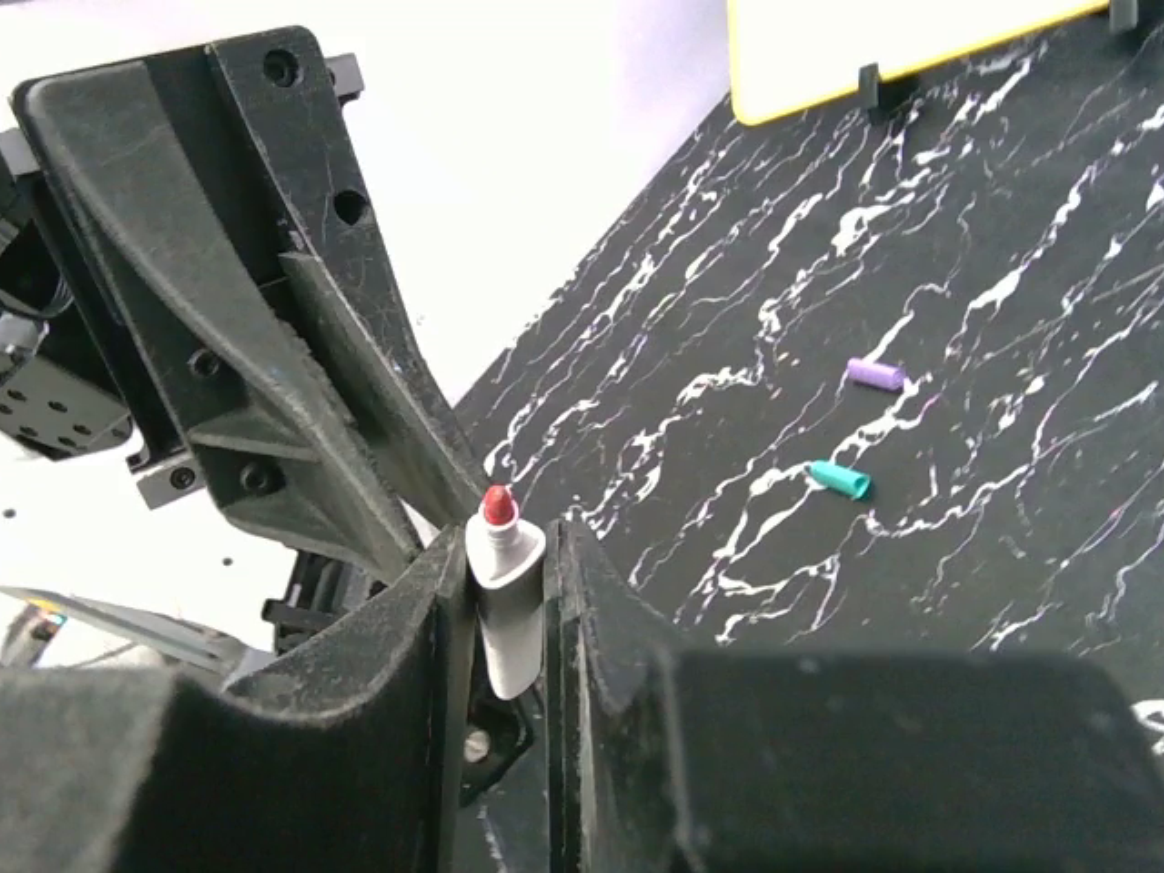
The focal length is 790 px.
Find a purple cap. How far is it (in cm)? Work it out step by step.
Pixel: (873, 373)
Opposite edges: (846, 367), (905, 381)
Size in the image = √((905 − 846)² + (381 − 367)²) = 61 px
Physical size ≈ 3.3 cm
Distance from the camera = focal length × physical size / size in the image = 790 × 3.3 / 61 = 42.7 cm
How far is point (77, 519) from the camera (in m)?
0.44
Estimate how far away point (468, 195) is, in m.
0.71
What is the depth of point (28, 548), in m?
0.43
